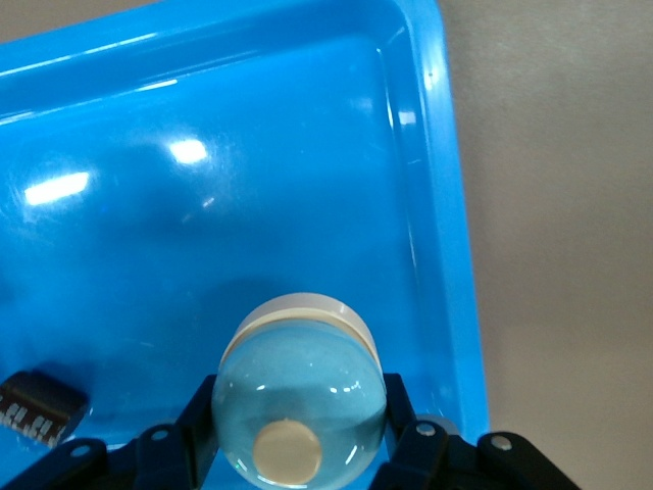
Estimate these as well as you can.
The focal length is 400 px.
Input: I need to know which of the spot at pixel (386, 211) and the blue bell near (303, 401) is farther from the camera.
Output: The spot at pixel (386, 211)
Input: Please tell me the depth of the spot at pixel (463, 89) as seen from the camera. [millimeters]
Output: 193 millimeters
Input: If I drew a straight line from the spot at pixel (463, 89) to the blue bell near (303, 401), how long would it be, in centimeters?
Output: 16.3 centimeters
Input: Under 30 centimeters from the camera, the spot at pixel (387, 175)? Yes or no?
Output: Yes
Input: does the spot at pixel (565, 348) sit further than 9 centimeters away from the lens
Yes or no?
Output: Yes
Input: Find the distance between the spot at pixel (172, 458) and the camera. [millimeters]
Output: 99 millimeters
